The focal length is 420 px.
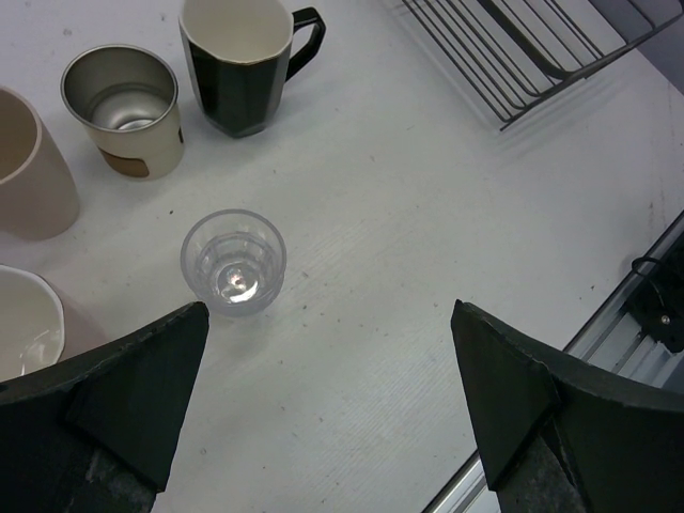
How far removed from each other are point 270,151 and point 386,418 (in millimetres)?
266

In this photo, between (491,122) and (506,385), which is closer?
(506,385)

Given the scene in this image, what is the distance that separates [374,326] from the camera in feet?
1.221

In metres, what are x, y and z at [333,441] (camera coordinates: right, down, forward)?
(-0.012, 0.147, 0.334)

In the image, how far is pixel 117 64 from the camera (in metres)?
0.318

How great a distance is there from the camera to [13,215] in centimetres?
27.2

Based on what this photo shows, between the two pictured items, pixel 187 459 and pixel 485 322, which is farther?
pixel 187 459

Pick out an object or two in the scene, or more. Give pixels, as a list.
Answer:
- clear glass (233, 262)

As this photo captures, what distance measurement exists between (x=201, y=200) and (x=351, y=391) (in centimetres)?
21.2

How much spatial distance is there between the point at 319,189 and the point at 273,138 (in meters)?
0.069

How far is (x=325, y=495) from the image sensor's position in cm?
32.1

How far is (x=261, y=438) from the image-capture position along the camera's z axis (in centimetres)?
32.3

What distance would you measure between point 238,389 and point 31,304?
0.153 metres

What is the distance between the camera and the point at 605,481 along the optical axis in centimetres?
7.0

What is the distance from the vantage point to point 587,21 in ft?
1.913

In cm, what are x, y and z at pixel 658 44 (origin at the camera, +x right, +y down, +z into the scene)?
(45.4, -31.6, 60.4)

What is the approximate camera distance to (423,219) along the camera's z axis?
418 mm

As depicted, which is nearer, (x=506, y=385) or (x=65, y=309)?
(x=506, y=385)
